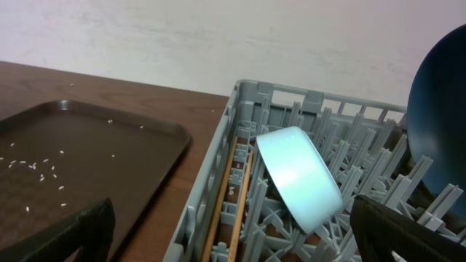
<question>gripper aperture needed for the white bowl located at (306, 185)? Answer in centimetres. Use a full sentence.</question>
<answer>The white bowl located at (306, 185) is approximately 5.1 centimetres in width.</answer>
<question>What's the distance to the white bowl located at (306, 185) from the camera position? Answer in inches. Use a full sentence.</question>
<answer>From where the picture was taken, the white bowl located at (306, 185) is about 8.4 inches away.</answer>
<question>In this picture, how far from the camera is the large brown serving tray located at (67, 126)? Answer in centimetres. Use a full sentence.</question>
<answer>The depth of the large brown serving tray located at (67, 126) is 41.2 centimetres.</answer>
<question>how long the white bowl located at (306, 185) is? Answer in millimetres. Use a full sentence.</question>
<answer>Along its longest axis, the white bowl located at (306, 185) measures 98 millimetres.</answer>
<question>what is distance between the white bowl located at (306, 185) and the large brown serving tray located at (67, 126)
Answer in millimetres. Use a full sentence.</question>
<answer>The white bowl located at (306, 185) and the large brown serving tray located at (67, 126) sit about 411 millimetres from each other.</answer>
